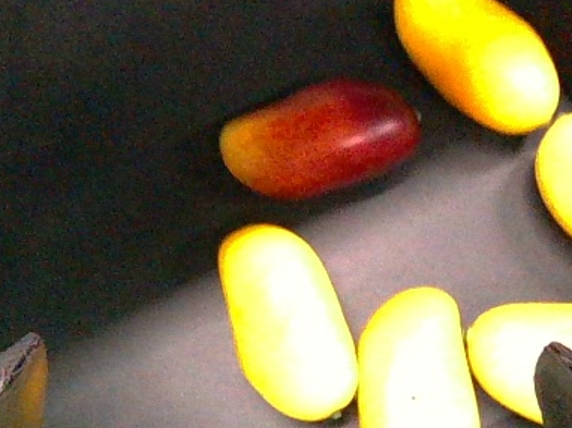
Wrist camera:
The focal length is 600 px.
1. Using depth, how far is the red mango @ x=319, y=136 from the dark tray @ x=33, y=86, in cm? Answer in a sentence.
The dark tray @ x=33, y=86 lies at a distance from the red mango @ x=319, y=136 of about 23.0 centimetres.
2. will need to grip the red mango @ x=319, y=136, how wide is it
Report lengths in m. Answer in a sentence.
Measured across, the red mango @ x=319, y=136 comes to 0.066 metres.
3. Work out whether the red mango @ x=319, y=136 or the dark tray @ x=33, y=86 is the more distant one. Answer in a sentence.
Of the red mango @ x=319, y=136 and the dark tray @ x=33, y=86, the one with the larger depth is the dark tray.
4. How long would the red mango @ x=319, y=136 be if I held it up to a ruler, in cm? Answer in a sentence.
Physically, the red mango @ x=319, y=136 is about 11.9 centimetres in length.
